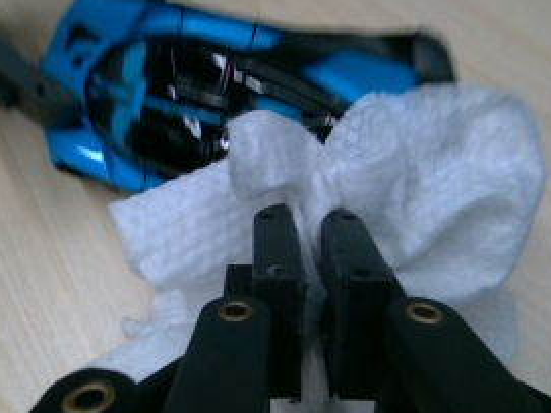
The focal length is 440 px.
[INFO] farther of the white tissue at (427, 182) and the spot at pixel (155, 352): the white tissue at (427, 182)
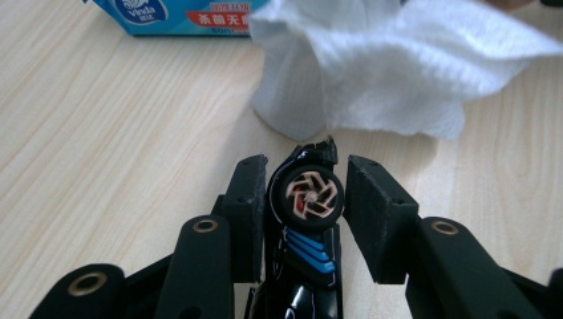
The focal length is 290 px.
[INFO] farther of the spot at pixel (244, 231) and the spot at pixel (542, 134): the spot at pixel (542, 134)
